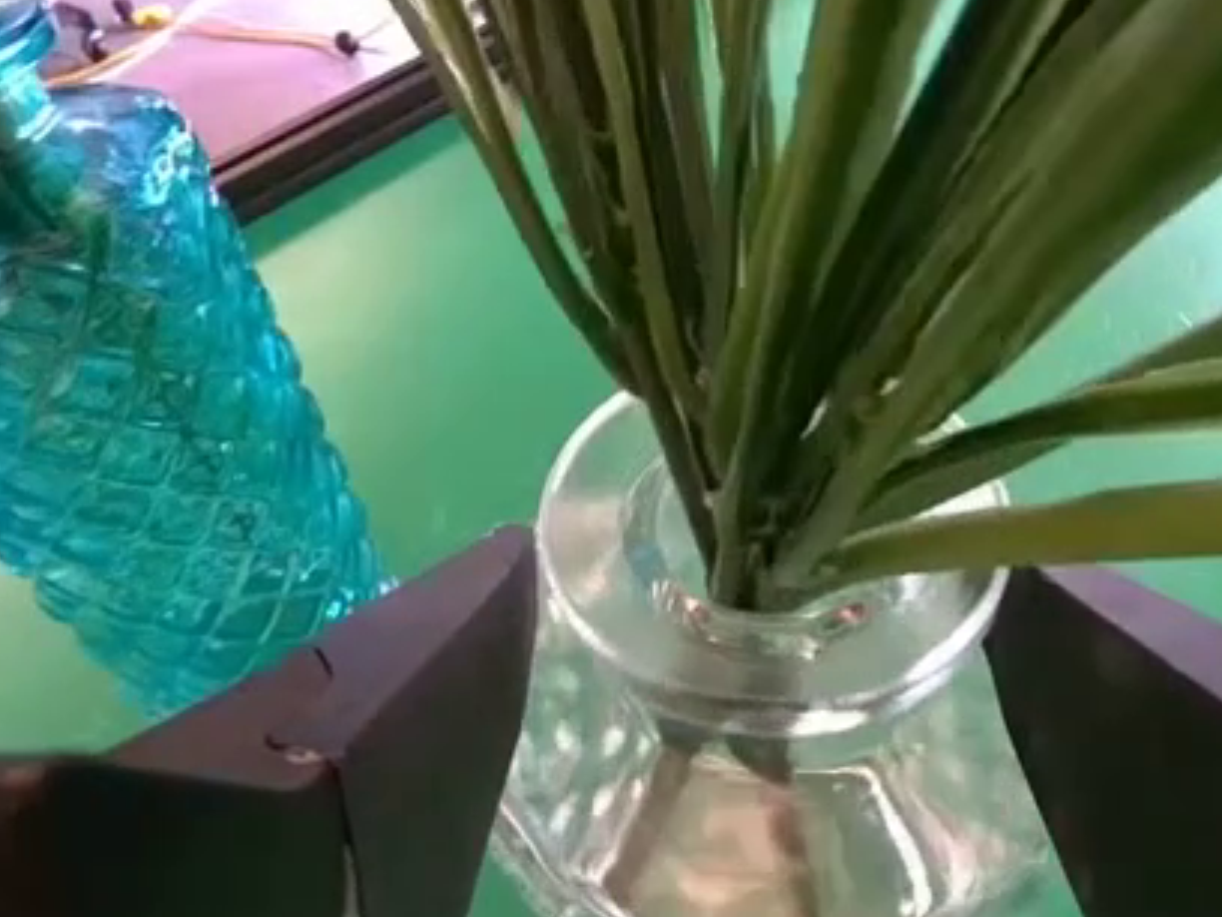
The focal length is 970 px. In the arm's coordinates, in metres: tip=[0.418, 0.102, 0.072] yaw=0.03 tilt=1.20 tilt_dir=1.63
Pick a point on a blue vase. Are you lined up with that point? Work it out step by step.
Blue vase: pixel (52, 352)
Going straight down, the gripper lands at: (772, 881)
Offset right in the image ≈ -0.088 m
Offset up in the image ≈ 0.027 m
Image right, in the arm's axes = (cos(yaw), sin(yaw)) = (cos(0.03), sin(0.03)) = (1.000, 0.030)
Image up, in the arm's axes = (-sin(yaw), cos(yaw)) = (-0.030, 1.000)
Move = offset right × image right + offset up × image up = -0.088 × (1.000, 0.030) + 0.027 × (-0.030, 1.000) = (-0.089, 0.024) m
Goal = tip + move = (0.418, 0.102) + (-0.089, 0.024) = (0.329, 0.126) m
Length of the move = √((-0.089)² + 0.024²) = 0.092 m
Lined up (within 0.02 m)? 0.092 ≥ 0.02, so no
